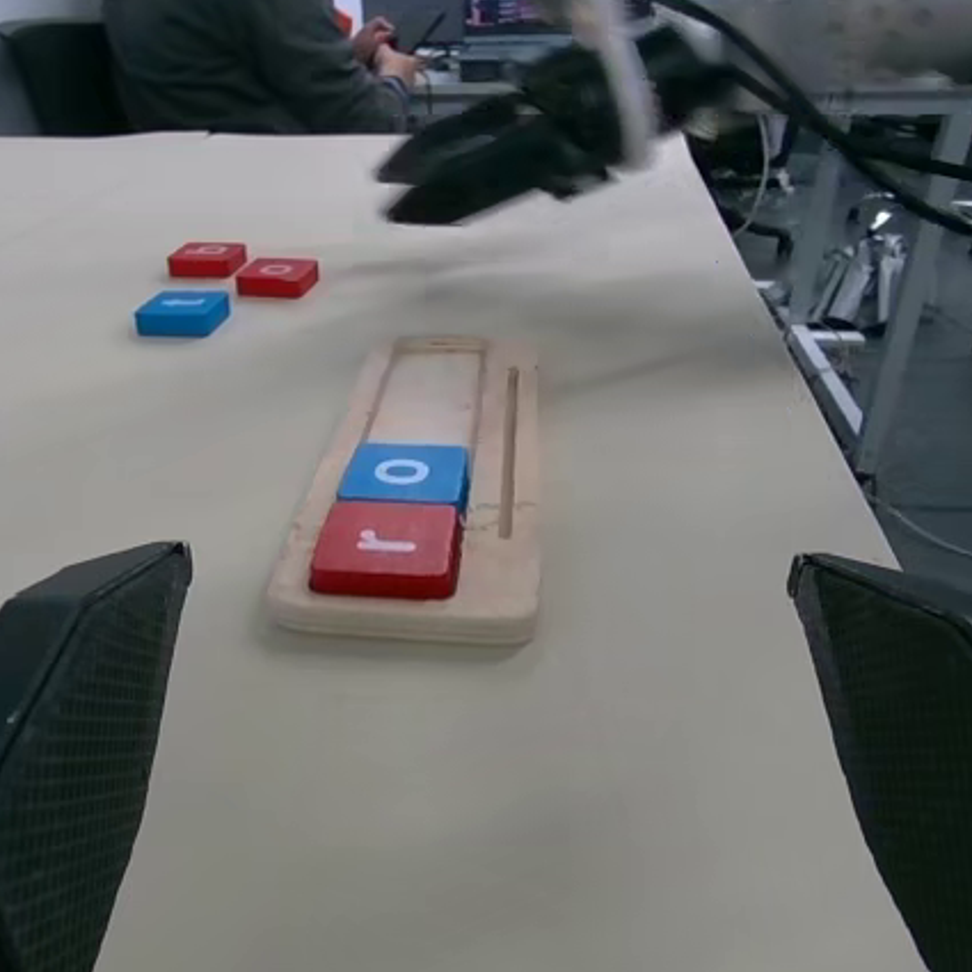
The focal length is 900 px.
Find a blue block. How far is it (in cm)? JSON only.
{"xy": [387, 472], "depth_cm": 23.5}
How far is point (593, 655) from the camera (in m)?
0.194
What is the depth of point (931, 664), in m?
0.075
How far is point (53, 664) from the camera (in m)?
0.068
